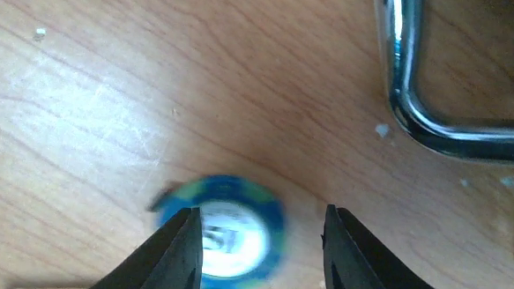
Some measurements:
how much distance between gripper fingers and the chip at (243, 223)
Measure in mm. The fingertips are 8 millimetres from the chip at (243, 223).
